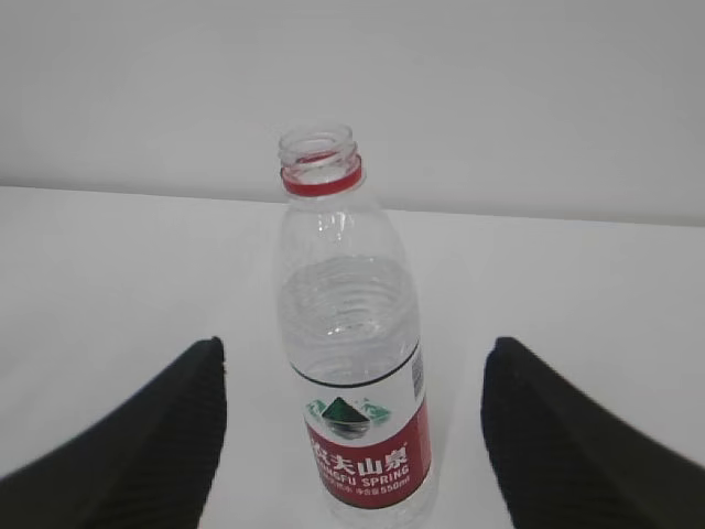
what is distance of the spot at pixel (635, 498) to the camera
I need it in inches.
2.5in
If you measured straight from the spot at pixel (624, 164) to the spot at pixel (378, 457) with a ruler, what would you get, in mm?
368mm
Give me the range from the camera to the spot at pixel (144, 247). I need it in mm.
600mm
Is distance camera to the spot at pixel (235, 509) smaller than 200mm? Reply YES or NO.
NO
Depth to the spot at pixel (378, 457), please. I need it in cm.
25.7cm
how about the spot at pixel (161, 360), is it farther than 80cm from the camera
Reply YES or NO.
NO
